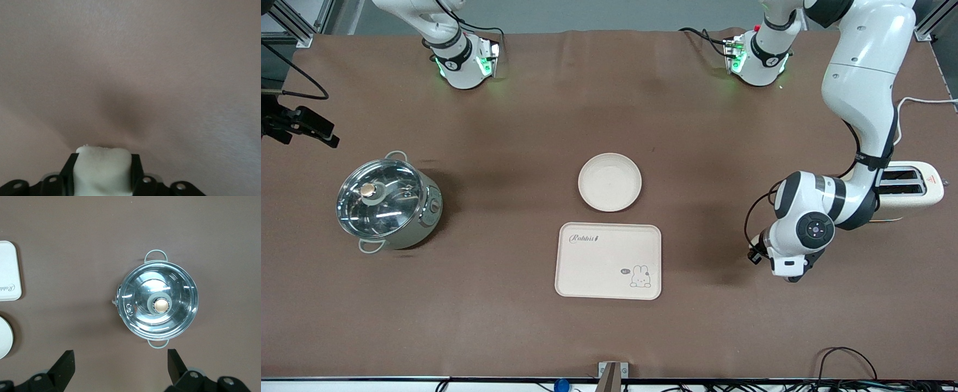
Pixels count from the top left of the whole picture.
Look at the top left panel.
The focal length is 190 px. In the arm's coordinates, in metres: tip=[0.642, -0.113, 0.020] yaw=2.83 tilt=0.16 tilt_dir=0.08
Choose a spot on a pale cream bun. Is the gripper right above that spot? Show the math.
Pale cream bun: pixel (102, 183)
Going straight down, the gripper lands at: (104, 171)
Gap right in the image ≈ 0.007 m
Gap up in the image ≈ 0.011 m (as if seen from straight overhead; perspective puts the point's pixel below the landing spot)
Image right, in the arm's axes = (cos(yaw), sin(yaw)) = (cos(2.83), sin(2.83)) = (-0.952, 0.307)
Image up, in the arm's axes = (-sin(yaw), cos(yaw)) = (-0.307, -0.952)
Move = gap right × image right + gap up × image up = 0.007 × (-0.952, 0.307) + 0.011 × (-0.307, -0.952) = (-0.010, -0.008) m
Target = tip + move = (0.642, -0.113) + (-0.010, -0.008) = (0.632, -0.121) m
Distance to move = √((-0.010)² + (-0.008)²) = 0.013 m
Lined up (within 0.02 m)? 0.013 < 0.02, so yes
